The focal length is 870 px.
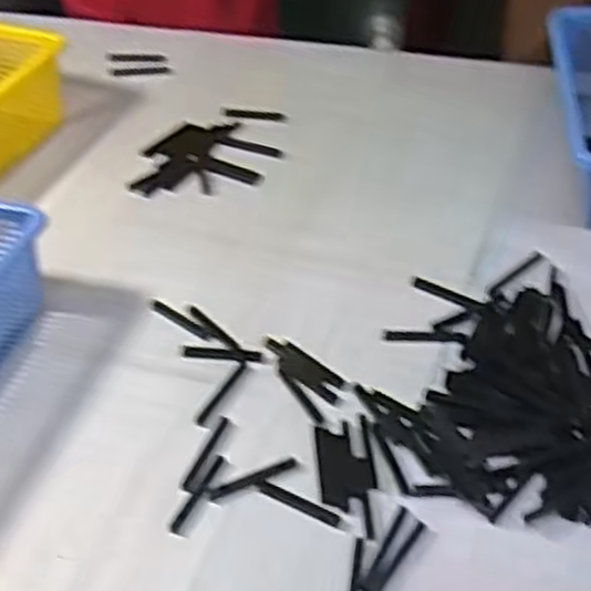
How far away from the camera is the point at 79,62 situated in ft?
4.178

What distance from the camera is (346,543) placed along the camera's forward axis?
0.648m

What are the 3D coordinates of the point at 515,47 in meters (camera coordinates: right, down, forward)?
(0.298, -0.329, 1.210)

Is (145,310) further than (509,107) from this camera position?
No

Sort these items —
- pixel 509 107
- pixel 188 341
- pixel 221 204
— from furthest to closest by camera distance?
pixel 509 107 → pixel 221 204 → pixel 188 341

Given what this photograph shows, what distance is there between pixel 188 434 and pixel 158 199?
0.360m

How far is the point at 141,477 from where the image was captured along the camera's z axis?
72.3 cm

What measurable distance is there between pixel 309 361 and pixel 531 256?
256 mm

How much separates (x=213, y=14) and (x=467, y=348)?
2.400ft

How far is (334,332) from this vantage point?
0.818 metres

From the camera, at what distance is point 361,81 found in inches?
47.26

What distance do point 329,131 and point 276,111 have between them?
82mm

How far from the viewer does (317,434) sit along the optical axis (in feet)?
2.394

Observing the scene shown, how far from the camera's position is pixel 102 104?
1.196 metres

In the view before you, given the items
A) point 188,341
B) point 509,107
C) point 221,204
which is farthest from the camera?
point 509,107

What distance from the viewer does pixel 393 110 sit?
3.726 ft

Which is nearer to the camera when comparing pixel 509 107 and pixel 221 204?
pixel 221 204

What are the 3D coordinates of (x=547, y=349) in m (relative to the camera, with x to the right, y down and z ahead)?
(0.226, 0.049, 0.767)

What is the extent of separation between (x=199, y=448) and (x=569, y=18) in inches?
25.96

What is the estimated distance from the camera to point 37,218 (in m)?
0.841

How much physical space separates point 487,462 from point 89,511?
327 millimetres

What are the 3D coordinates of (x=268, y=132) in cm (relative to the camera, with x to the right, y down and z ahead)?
(-3.1, -19.5, 110.8)
